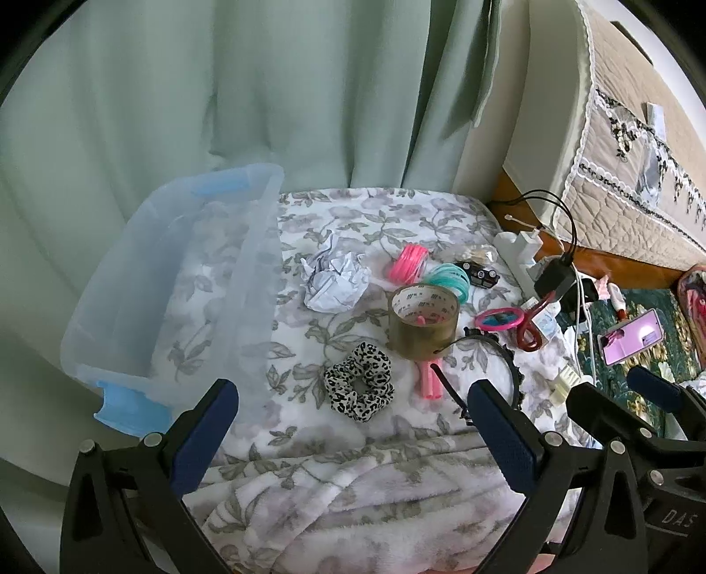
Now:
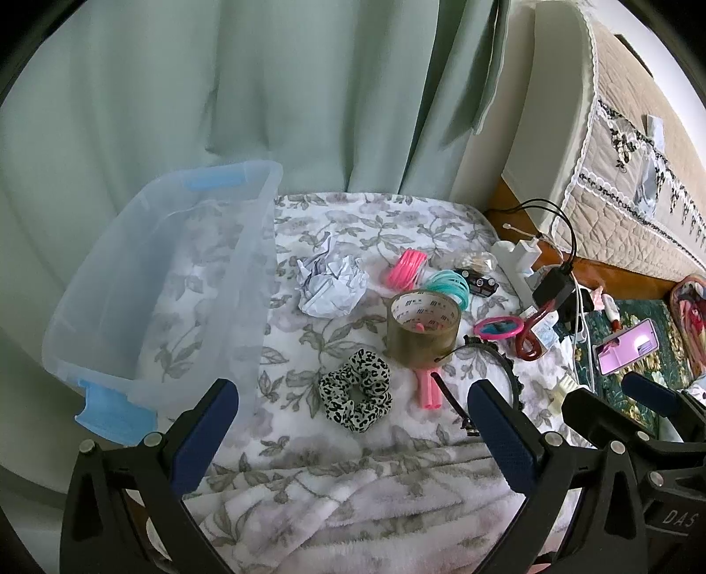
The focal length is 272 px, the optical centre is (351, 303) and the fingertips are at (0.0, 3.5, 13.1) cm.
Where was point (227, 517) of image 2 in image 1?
[238, 504]
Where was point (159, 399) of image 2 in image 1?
[173, 396]
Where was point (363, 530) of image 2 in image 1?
[365, 515]
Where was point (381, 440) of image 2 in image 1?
[383, 429]
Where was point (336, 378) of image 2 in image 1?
[340, 370]
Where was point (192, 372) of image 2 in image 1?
[203, 369]
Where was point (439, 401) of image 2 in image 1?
[440, 391]
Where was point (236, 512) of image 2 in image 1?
[246, 499]
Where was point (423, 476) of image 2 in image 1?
[422, 464]
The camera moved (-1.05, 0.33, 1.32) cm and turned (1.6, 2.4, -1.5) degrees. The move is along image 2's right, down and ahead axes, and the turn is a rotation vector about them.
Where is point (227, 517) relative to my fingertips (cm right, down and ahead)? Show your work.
Match in image 1: (238, 504)
Lens distortion: too large to triangulate
Depth ~ 15.6 cm
Right of the camera ~ -10.4 cm
Down from the camera ~ 17.9 cm
From the fingertips = (right, down, depth) - fingertips = (-10.4, 17.9, 15.6) - (0.0, 3.5, 13.1) = (-10.4, 14.4, 2.5) cm
Between the fingers? no
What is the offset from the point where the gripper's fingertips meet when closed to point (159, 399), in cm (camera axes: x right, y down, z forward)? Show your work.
Match in image 1: (173, 396)
Lens distortion: too large to triangulate
Depth ~ 11.7 cm
Right of the camera ~ -10.8 cm
Down from the camera ~ 5.4 cm
From the fingertips = (right, down, depth) - fingertips = (-10.8, 5.4, 11.7) - (0.0, 3.5, 13.1) = (-10.8, 1.9, -1.4) cm
Between the fingers? no
